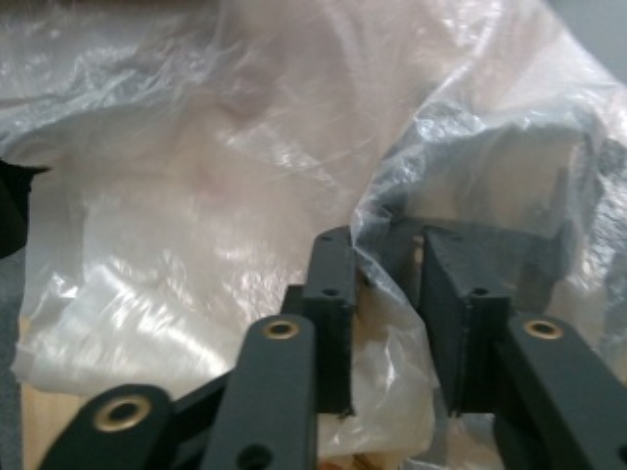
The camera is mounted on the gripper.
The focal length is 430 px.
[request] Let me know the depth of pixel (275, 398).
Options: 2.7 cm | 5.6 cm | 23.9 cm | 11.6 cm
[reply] 5.6 cm
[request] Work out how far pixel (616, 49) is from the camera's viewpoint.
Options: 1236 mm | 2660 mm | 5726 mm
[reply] 1236 mm
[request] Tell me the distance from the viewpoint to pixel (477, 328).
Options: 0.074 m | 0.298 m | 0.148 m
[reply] 0.074 m
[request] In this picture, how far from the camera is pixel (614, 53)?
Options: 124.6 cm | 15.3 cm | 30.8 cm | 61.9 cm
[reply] 124.6 cm
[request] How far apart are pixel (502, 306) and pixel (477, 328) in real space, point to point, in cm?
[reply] 0.6 cm.
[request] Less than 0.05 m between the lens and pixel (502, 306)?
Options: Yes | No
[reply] No
